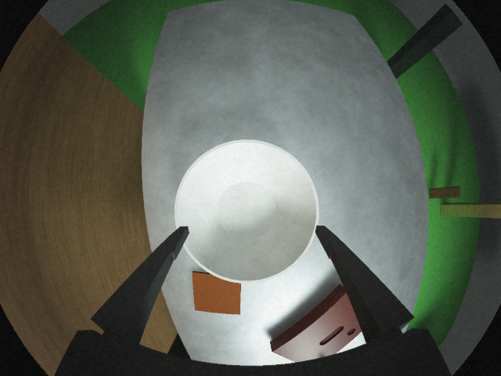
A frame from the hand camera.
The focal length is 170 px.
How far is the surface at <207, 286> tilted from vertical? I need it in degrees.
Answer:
90
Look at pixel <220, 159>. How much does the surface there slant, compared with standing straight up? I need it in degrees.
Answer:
43
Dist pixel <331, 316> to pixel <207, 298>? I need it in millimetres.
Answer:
200
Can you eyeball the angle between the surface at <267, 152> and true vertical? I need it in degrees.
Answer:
42
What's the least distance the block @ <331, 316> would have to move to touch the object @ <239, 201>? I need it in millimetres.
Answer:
117
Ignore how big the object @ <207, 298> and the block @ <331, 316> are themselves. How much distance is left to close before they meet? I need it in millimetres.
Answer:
90
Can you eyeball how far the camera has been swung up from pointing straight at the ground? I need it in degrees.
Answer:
4
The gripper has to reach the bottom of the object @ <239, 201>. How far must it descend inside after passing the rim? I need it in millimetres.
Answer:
42
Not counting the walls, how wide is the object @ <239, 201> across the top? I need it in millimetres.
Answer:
161
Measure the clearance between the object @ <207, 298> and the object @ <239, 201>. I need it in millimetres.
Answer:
35
